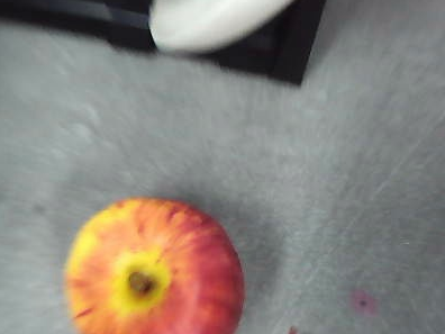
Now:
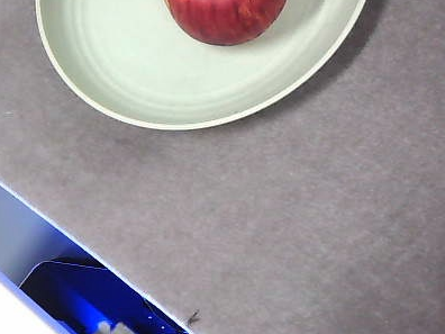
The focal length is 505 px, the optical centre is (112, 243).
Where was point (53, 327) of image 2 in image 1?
out of view
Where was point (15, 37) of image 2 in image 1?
out of view
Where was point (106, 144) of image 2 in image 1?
out of view
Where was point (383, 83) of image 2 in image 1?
out of view
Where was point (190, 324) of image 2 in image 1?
out of view
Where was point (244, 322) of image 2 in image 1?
out of view
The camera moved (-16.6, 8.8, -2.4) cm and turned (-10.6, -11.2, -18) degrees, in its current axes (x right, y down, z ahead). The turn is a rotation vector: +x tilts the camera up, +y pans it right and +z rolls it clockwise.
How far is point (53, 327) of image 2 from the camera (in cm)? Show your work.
Same point in image 1: out of view, so can't triangulate
Depth by eye ≈ 32.7 cm
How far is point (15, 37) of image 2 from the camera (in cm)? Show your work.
Same point in image 1: out of view, so can't triangulate
Depth by eye ≈ 36.1 cm
